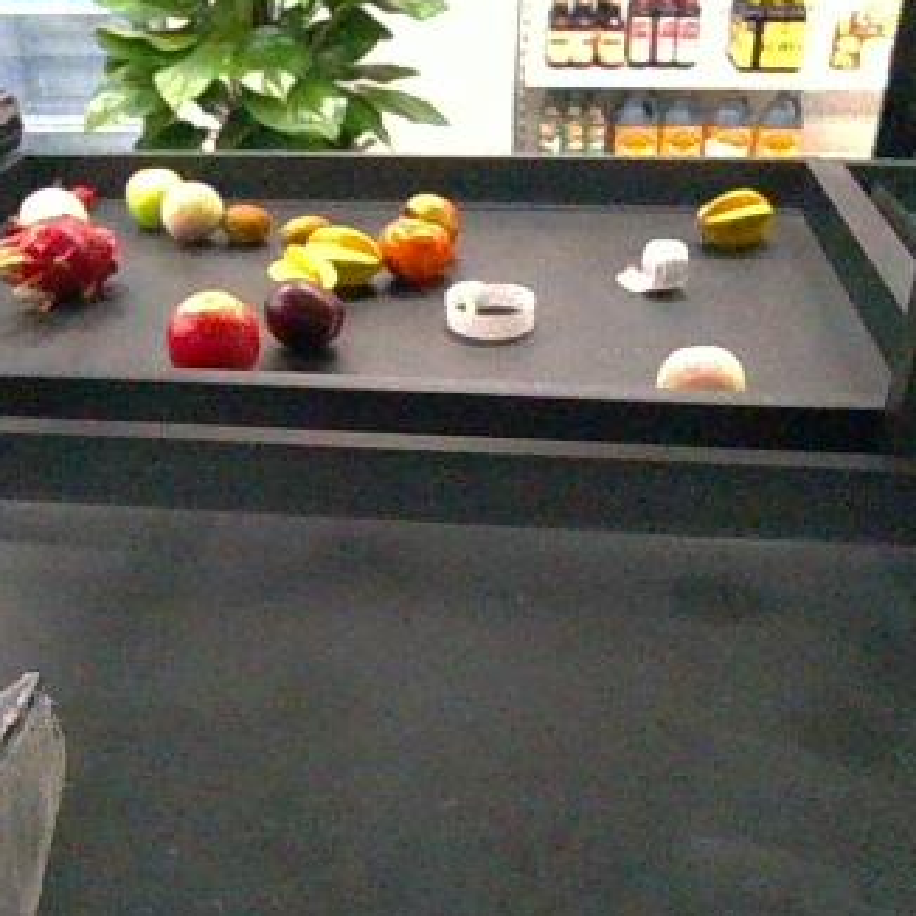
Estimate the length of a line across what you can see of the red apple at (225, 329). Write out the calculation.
True size ≈ 9.1 cm
Edges: (167, 327), (259, 331)
Size in pixels = √((259 - 167)² + (331 - 327)²) = 92 px
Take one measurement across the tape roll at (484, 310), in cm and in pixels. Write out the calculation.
True size ≈ 9.8 cm
Edges: (445, 311), (535, 311)
Size in pixels = 535 - 445 = 90 px
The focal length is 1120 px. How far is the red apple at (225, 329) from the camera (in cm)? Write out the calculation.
Depth = focal length · true size / size in pixels = 1120 · 9.1 / 92 = 110.8 cm
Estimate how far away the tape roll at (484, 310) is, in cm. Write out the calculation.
Depth = focal length · true size / size in pixels = 1120 · 9.8 / 90 = 122.0 cm
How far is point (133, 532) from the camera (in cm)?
90.2
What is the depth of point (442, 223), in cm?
136.8
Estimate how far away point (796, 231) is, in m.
1.466
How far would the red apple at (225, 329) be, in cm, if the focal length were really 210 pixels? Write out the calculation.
Depth = focal length · true size / size in pixels = 210 · 9.1 / 92 = 20.8 cm
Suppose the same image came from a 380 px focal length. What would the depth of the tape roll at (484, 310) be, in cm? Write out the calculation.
Depth = focal length · true size / size in pixels = 380 · 9.8 / 90 = 41.4 cm
